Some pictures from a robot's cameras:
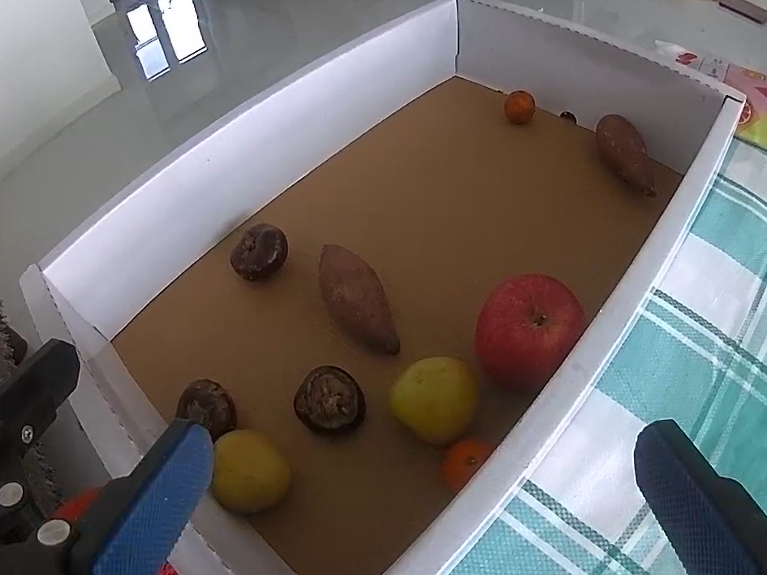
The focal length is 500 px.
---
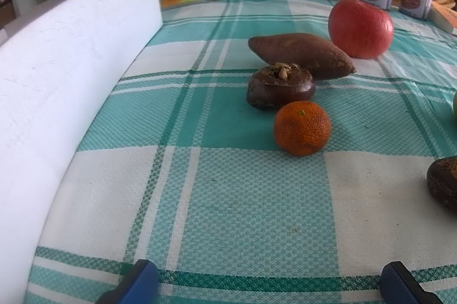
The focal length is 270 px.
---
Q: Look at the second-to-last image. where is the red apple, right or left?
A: right
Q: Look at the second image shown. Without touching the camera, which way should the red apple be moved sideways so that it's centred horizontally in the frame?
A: left
